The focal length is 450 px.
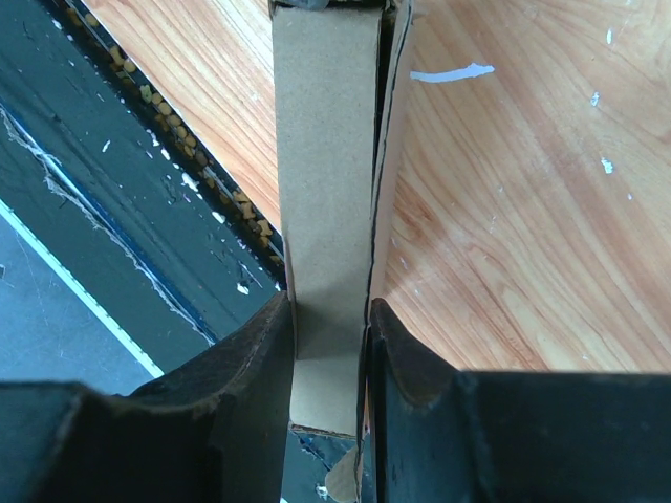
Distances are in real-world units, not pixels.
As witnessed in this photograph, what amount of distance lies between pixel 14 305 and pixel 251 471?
12.49 inches

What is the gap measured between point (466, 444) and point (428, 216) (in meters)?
0.176

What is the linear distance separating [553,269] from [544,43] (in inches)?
3.65

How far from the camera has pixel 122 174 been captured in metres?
0.246

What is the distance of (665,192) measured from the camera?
0.168 meters

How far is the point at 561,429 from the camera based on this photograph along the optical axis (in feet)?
0.102

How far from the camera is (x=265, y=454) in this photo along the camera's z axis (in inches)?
3.70

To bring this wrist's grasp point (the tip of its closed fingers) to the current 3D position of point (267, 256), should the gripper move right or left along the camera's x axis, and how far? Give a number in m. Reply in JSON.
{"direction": "left", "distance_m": 0.035}

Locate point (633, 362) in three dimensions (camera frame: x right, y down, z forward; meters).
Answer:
(0.136, 0.050, 0.200)

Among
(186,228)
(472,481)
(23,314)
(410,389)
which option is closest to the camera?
(472,481)

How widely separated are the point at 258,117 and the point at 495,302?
0.459 feet

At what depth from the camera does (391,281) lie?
0.729 ft

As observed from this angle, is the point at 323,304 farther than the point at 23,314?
No

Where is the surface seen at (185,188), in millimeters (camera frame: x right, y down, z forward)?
(-79, -33, 239)

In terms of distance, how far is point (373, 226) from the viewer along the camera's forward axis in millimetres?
117

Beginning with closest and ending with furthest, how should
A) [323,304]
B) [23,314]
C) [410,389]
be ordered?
[410,389] < [323,304] < [23,314]

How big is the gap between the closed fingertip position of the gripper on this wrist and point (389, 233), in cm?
7.1

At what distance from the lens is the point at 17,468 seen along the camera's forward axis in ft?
0.103

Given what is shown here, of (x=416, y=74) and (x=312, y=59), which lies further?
(x=416, y=74)

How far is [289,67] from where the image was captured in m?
0.100

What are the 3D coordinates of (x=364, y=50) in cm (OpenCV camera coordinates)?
(0.6, -4.3, 9.5)

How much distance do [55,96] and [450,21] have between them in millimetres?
204

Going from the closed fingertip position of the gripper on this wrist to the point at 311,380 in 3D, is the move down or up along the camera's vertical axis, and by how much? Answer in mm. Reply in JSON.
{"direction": "down", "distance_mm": 23}

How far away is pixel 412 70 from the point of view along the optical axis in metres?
0.179

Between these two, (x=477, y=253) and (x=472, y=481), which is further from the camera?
(x=477, y=253)

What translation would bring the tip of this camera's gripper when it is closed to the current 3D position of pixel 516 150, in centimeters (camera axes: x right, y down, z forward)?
(7.5, -5.8, 2.9)
